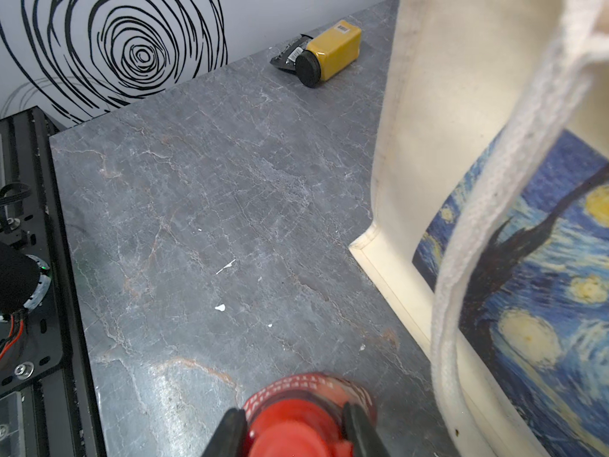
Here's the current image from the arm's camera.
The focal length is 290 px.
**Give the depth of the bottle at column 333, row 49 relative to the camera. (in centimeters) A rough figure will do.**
42 cm.

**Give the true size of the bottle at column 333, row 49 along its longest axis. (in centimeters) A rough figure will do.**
11 cm.

